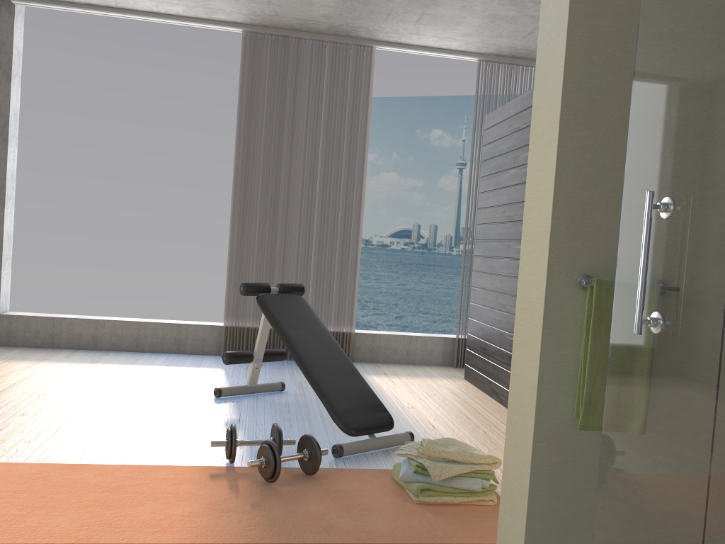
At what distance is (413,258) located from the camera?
35.7 m

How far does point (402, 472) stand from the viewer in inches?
101

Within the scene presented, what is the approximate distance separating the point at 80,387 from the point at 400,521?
8.27 feet

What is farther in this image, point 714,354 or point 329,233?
point 329,233

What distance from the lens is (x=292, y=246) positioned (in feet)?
17.5

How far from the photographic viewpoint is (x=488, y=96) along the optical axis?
18.1ft

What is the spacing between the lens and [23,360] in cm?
464

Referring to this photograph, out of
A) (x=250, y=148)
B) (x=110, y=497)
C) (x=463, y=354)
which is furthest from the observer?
(x=463, y=354)

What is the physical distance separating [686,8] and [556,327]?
0.87m

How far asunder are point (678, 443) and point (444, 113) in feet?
115

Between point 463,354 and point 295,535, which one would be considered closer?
point 295,535

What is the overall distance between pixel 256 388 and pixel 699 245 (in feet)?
10.8

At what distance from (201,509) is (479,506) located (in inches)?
42.9

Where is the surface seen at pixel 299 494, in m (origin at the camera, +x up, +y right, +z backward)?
(-0.89, -0.25, -2.52)

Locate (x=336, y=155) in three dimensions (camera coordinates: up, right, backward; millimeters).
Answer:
(993, -220, -5353)

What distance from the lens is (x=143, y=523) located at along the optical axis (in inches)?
85.3

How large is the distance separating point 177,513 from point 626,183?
6.10 feet

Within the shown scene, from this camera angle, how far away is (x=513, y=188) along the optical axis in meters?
4.36

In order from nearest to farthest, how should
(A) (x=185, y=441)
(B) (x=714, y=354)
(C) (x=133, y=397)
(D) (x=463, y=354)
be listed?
1. (B) (x=714, y=354)
2. (A) (x=185, y=441)
3. (C) (x=133, y=397)
4. (D) (x=463, y=354)

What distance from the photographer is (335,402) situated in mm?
3191

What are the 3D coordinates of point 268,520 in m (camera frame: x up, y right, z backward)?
(-0.90, -0.34, -2.27)

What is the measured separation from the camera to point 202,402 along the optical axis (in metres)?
3.81

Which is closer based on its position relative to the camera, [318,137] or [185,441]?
[185,441]
